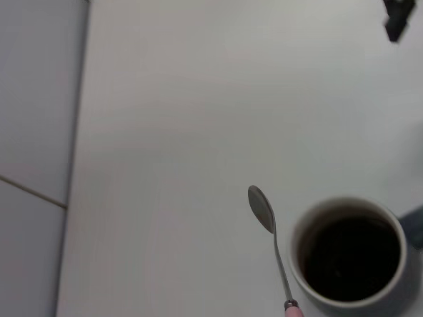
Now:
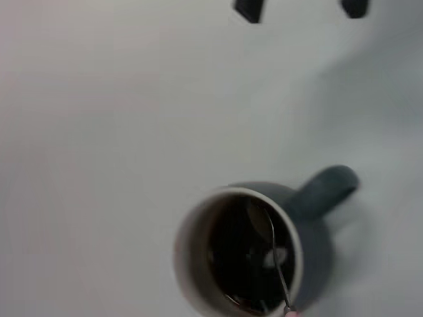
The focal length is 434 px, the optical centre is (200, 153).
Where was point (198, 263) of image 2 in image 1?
[302, 258]
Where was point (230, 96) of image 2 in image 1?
[352, 146]
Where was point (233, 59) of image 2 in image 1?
[361, 119]
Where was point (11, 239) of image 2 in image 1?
[132, 217]
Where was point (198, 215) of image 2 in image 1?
[317, 215]
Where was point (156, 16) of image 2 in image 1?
[303, 75]
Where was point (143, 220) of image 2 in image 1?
[250, 227]
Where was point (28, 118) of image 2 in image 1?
[174, 129]
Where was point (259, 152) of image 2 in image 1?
[368, 194]
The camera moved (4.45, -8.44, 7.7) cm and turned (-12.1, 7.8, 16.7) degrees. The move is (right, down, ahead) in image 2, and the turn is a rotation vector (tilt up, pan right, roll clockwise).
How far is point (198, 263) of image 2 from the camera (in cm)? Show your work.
Same point in image 1: (302, 258)
Lens distortion: small
Corrected for the turn = (302, 258) rotated by (12.1, -7.8, -16.7) degrees = (252, 141)
Shift in y = 141 − 263 = -122 px
Pixels from centre = 141 − 153 = -12 px
Depth = (focal length × move down − pixels from centre × move ahead) ÷ shift = (434 × (-8.44) − (-12) × 7.7) ÷ (-122) = (-3662.96 − (-92.4)) ÷ (-122) = -3570.56 ÷ (-122) = 29.3 cm
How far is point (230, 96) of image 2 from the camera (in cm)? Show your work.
Same point in image 1: (352, 146)
Lens distortion: small
Corrected for the turn = (352, 146) rotated by (12.1, -7.8, -16.7) degrees = (271, 20)
Shift in y = 20 − 96 = -76 px
Pixels from centre = 20 − 153 = -133 px
Depth = (focal length × move down − pixels from centre × move ahead) ÷ shift = (434 × (-8.44) − (-133) × 7.7) ÷ (-76) = (-3662.96 − (-1024.1)) ÷ (-76) = -2638.86 ÷ (-76) = 34.7 cm
